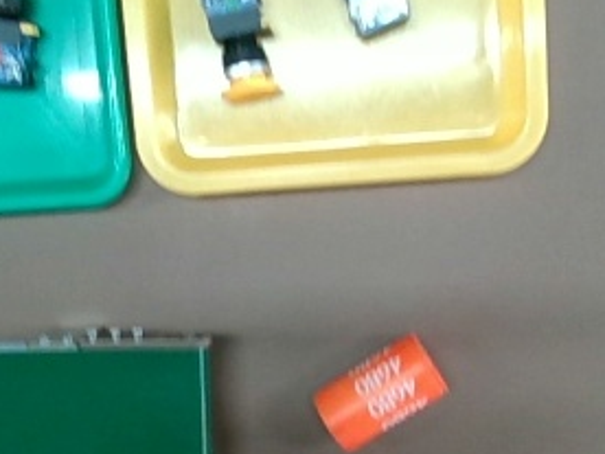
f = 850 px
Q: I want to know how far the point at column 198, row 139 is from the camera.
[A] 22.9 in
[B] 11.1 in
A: A
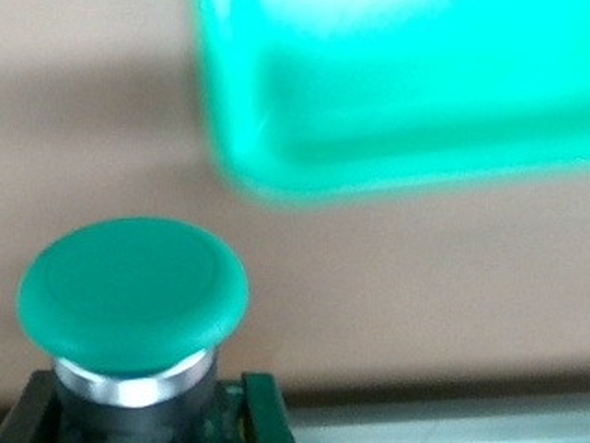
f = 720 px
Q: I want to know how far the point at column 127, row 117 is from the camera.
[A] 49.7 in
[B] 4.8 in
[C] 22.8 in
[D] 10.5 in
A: D
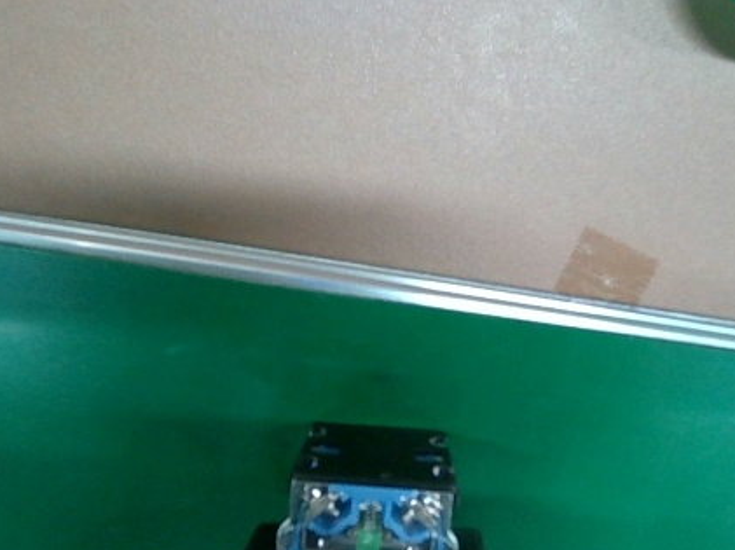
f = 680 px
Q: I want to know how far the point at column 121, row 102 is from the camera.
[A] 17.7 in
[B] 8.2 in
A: B
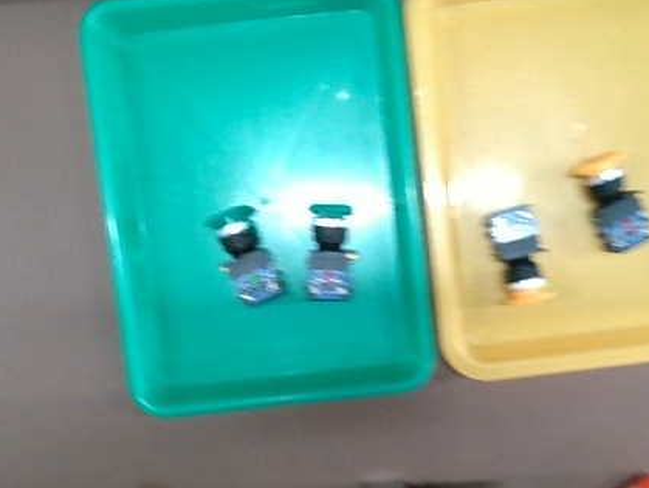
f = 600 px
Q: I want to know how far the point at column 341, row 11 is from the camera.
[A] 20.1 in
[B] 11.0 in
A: A
